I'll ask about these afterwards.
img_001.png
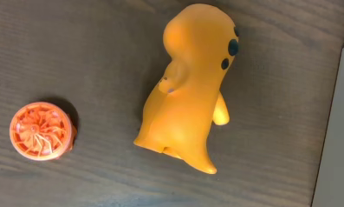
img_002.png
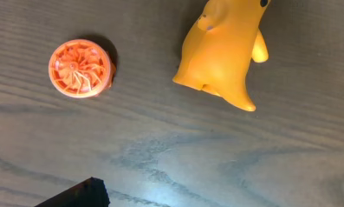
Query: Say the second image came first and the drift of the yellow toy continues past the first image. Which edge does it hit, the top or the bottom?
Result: the bottom
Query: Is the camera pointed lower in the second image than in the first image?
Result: yes
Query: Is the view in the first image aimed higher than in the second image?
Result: yes
